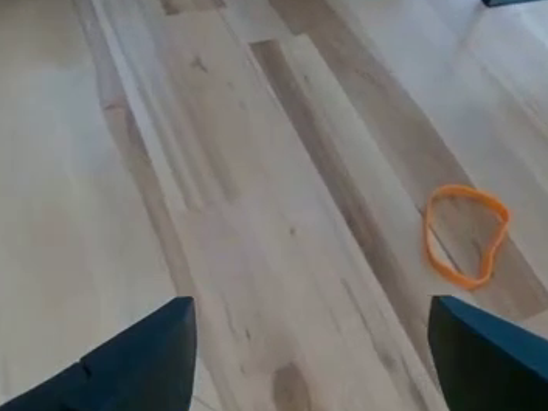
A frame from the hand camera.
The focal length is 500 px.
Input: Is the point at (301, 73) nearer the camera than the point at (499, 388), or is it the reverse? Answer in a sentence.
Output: Looking at the point at (301, 73) and the point at (499, 388), what sits nearer the lens is the point at (499, 388).
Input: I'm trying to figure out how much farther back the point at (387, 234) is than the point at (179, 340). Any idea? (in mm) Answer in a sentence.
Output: The difference in camera distance, the point at (387, 234) minus the point at (179, 340), is 188 mm.
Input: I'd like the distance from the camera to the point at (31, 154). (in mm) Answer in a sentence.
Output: The distance from the camera to the point at (31, 154) comes out to 272 mm.
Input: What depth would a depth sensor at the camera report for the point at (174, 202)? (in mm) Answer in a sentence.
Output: The camera is separated from the point at (174, 202) by 268 mm.
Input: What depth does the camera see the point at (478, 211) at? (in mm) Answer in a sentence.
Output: The distance from the camera to the point at (478, 211) is 293 mm.
